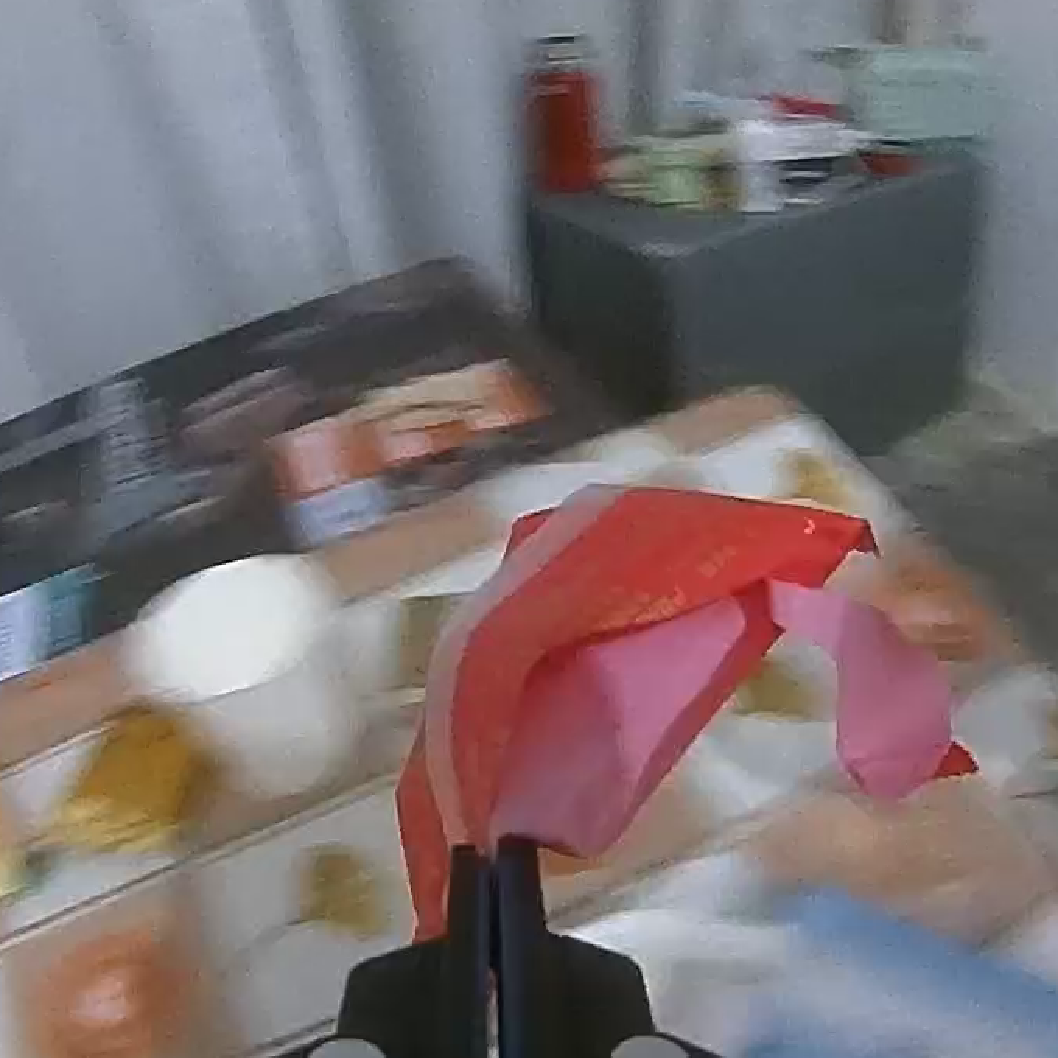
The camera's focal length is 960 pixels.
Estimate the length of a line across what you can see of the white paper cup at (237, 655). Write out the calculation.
Actual span ≈ 9.9 cm
Endpoints: (220, 565), (266, 797)
Span in the image = √((266 − 220)² + (797 − 565)²) = 237 px
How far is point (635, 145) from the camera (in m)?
1.031
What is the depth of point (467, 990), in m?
0.092
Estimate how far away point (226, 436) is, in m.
0.725
